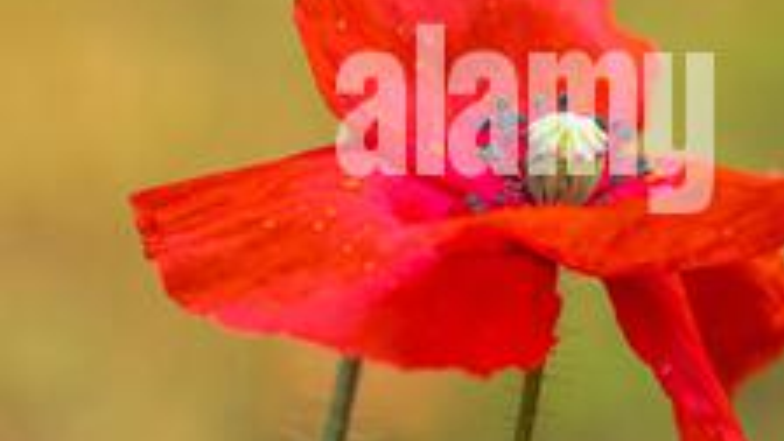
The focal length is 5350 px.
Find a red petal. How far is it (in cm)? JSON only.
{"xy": [351, 264], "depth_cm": 46.6}
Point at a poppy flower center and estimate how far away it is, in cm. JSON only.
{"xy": [565, 159], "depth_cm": 49.7}
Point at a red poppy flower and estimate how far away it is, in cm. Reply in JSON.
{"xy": [491, 232], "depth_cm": 46.8}
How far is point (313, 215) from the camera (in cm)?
47.5
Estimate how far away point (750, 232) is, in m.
0.453
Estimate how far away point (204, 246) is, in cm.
46.8
